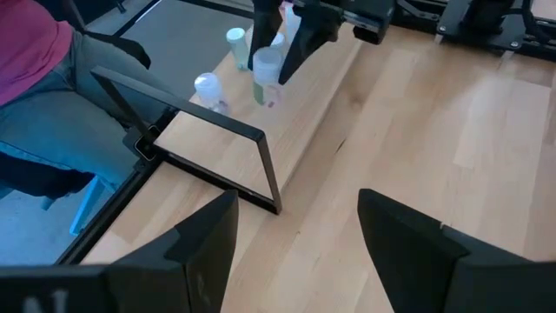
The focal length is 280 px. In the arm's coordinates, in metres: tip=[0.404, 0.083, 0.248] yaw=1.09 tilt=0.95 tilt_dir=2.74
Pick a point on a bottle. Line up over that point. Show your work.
Bottle: pixel (207, 83)
Going straight down, the gripper lands at: (314, 291)
Gap right in the image ~ -0.123 m
Gap up in the image ~ 0.233 m
Image right, in the arm's axes = (cos(yaw), sin(yaw)) = (cos(1.09), sin(1.09)) = (0.462, 0.887)
Image up, in the arm's axes = (-sin(yaw), cos(yaw)) = (-0.887, 0.462)
Move = gap right * image right + gap up * image up = -0.123 * (0.462, 0.887) + 0.233 * (-0.887, 0.462) = (-0.263, -0.001) m
Target = tip + move = (0.404, 0.083) + (-0.263, -0.001) = (0.141, 0.082) m
Distance to move = sqrt((-0.263)**2 + (-0.001)**2) = 0.263 m
Lined up already (within 0.02 m)? 0.263 >= 0.02, so no
